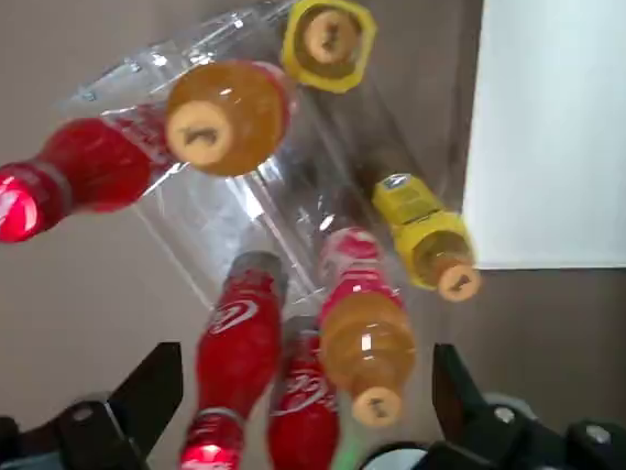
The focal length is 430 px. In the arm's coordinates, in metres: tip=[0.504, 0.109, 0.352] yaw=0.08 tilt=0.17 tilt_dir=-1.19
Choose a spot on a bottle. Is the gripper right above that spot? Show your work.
Bottle: pixel (239, 343)
Going straight down, the gripper lands at: (315, 169)
Gap right in the picture: about -0.044 m
Gap up in the picture: about -0.053 m
Picture right, in the arm's axes = (cos(yaw), sin(yaw)) = (cos(0.08), sin(0.08)) = (0.997, 0.080)
Picture up, in the arm's axes = (-sin(yaw), cos(yaw)) = (-0.080, 0.997)
Move = gap right * picture right + gap up * picture up = -0.044 * (0.997, 0.080) + (-0.053) * (-0.080, 0.997) = (-0.040, -0.056) m
Goal = tip + move = (0.504, 0.109) + (-0.040, -0.056) = (0.464, 0.053) m
Length of the move = sqrt((-0.040)^2 + (-0.056)^2) = 0.069 m
Lined up (within 0.02 m)? 0.069 >= 0.02, so no
